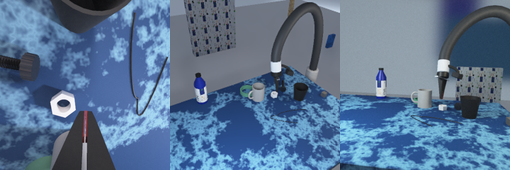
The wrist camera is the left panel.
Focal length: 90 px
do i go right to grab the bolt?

No

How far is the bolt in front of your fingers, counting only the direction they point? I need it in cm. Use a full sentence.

Only counting the approach direction, the bolt is forward of the fingertip plane by 1.1 centimetres.

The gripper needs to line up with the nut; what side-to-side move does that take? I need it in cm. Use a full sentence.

Lining my fingers up with the nut takes a sideways move of 4.3 centimetres left.

